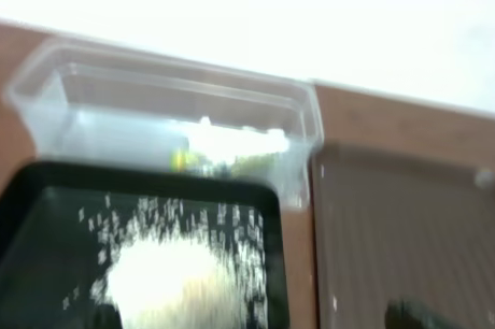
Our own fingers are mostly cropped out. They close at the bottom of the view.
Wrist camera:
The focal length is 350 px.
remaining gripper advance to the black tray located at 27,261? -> 193mm forward.
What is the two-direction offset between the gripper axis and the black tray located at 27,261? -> Move 209mm left and 128mm down.
